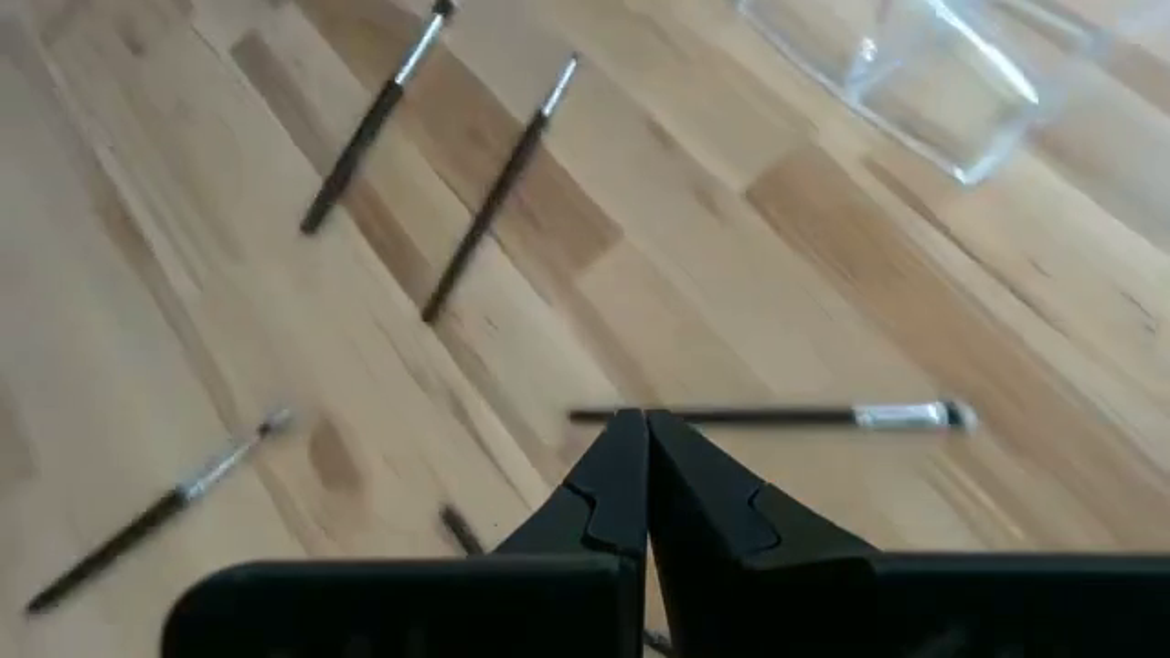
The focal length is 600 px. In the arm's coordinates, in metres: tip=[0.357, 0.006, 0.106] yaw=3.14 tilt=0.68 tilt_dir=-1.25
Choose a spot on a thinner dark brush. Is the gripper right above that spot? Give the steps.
Thinner dark brush: pixel (189, 492)
Where the gripper would land: (701, 464)
Offset right in the picture ~ -0.212 m
Offset up in the picture ~ -0.011 m
Picture right, in the arm's axes = (cos(yaw), sin(yaw)) = (cos(3.14), sin(3.14)) = (-1.000, 0.002)
Picture up, in the arm's axes = (-sin(yaw), cos(yaw)) = (-0.002, -1.000)
Move = offset right * picture right + offset up * picture up = -0.212 * (-1.000, 0.002) + (-0.011) * (-0.002, -1.000) = (0.212, 0.011) m
New position = tip + move = (0.357, 0.006) + (0.212, 0.011) = (0.569, 0.017) m
Length of the move = sqrt(0.212**2 + 0.011**2) = 0.212 m
Lined up (within 0.02 m)? 0.212 >= 0.02, so no
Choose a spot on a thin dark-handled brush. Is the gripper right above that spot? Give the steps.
Thin dark-handled brush: pixel (531, 139)
Where the gripper would land: (701, 464)
Offset right in the picture ~ -0.067 m
Offset up in the picture ~ 0.141 m
Picture right, in the arm's axes = (cos(yaw), sin(yaw)) = (cos(3.14), sin(3.14)) = (-1.000, 0.002)
Picture up, in the arm's axes = (-sin(yaw), cos(yaw)) = (-0.002, -1.000)
Move = offset right * picture right + offset up * picture up = -0.067 * (-1.000, 0.002) + 0.141 * (-0.002, -1.000) = (0.067, -0.141) m
New position = tip + move = (0.357, 0.006) + (0.067, -0.141) = (0.424, -0.135) m
Length of the move = sqrt(0.067**2 + (-0.141)**2) = 0.156 m
Lined up (within 0.02 m)? 0.156 >= 0.02, so no
